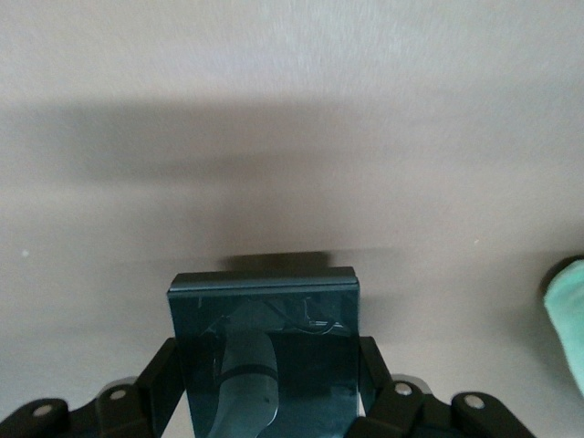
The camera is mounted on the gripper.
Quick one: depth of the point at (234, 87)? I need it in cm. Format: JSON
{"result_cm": 13.6}
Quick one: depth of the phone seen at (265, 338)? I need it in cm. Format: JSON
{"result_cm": 13.6}
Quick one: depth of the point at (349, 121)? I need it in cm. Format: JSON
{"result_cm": 14.2}
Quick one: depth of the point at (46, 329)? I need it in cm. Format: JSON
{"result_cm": 17.0}
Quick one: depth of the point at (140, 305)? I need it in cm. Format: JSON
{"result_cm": 16.8}
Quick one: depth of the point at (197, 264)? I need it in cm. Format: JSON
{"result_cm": 16.2}
